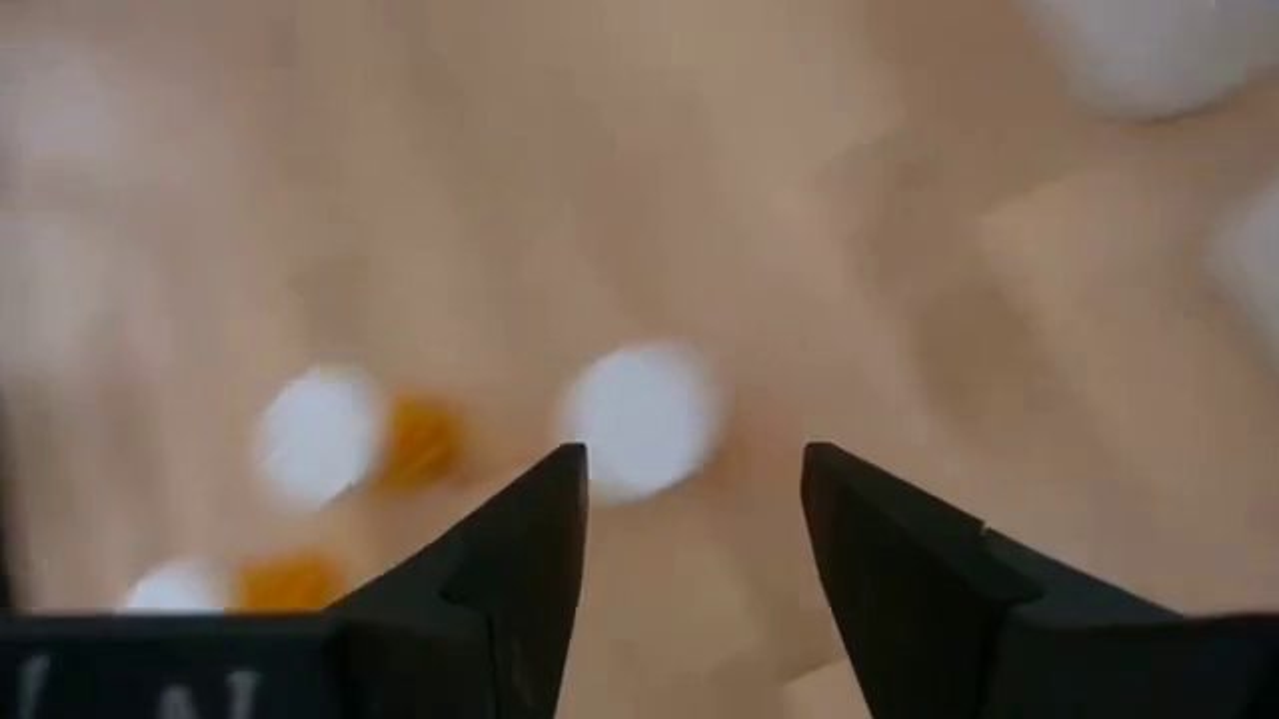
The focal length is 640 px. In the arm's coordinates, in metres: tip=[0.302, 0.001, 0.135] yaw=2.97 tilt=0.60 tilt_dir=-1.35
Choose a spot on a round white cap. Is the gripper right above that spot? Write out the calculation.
Round white cap: at (184, 588)
Spot straight below the gripper: (760, 471)
Error right in the picture ≈ -0.198 m
Error up in the picture ≈ -0.042 m
Picture right, in the arm's axes = (cos(yaw), sin(yaw)) = (cos(2.97), sin(2.97)) = (-0.985, 0.171)
Picture up, in the arm's axes = (-sin(yaw), cos(yaw)) = (-0.171, -0.985)
Move = error right · picture right + error up · picture up = -0.198 · (-0.985, 0.171) + (-0.042) · (-0.171, -0.985) = (0.202, 0.008) m
Goal = tip + move = (0.302, 0.001) + (0.202, 0.008) = (0.504, 0.009) m
Length of the move = √(0.202² + 0.008²) = 0.202 m
Lined up (within 0.02 m)? 0.202 ≥ 0.02, so no
